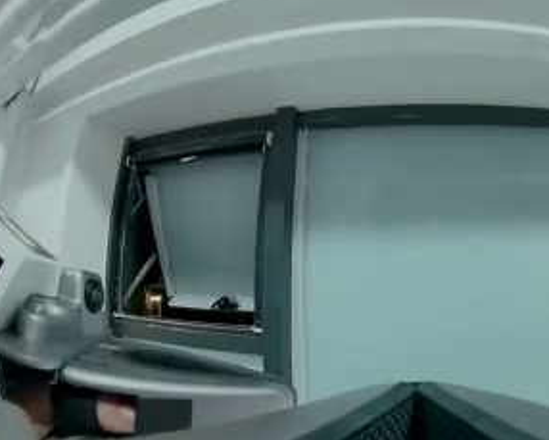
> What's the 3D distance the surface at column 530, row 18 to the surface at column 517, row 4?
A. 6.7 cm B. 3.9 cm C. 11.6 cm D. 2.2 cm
A
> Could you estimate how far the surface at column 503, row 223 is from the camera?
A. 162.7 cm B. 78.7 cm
B
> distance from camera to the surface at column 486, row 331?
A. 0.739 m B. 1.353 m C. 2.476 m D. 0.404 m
A
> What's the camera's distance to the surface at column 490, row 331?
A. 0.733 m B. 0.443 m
A
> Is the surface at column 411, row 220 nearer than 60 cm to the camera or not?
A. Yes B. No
B
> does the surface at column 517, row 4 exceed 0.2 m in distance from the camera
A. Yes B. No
A
